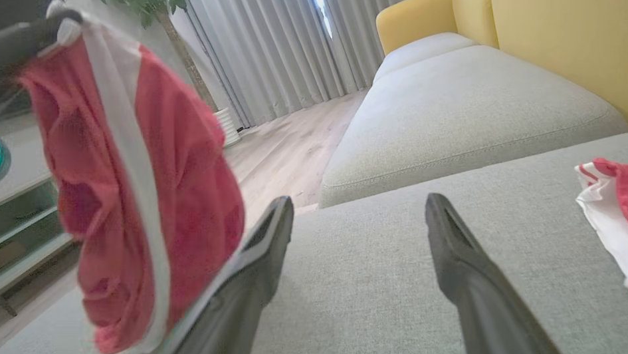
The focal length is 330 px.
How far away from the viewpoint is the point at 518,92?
0.610 metres

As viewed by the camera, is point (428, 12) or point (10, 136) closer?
point (10, 136)

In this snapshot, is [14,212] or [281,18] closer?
[14,212]

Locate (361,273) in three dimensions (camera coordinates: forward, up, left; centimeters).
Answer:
(28.5, -8.5, -4.2)

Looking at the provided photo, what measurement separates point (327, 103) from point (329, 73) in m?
0.336

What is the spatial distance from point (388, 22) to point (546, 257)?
2.702 m

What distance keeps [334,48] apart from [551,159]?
346.4cm

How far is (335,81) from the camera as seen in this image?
12.059ft

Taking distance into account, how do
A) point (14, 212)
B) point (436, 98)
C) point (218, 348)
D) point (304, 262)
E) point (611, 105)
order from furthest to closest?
1. point (14, 212)
2. point (436, 98)
3. point (611, 105)
4. point (304, 262)
5. point (218, 348)

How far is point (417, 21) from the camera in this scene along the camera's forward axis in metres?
2.448

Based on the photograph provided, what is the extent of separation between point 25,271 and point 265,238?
2258mm

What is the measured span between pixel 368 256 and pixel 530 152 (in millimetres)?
369

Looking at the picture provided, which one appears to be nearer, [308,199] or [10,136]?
[308,199]

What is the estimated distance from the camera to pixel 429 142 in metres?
0.580

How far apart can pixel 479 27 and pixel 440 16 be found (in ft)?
3.321

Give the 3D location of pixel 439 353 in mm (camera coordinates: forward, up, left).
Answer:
(190, -108, -76)

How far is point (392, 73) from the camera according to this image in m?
1.431

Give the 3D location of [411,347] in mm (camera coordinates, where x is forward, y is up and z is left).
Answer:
(202, -109, -62)

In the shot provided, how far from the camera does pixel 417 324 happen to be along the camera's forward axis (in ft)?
0.702

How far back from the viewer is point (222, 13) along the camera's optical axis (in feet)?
12.138

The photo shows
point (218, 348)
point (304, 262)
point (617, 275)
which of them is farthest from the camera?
point (304, 262)

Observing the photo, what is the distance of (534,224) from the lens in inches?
9.82

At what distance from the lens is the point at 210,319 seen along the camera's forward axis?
2.69 inches
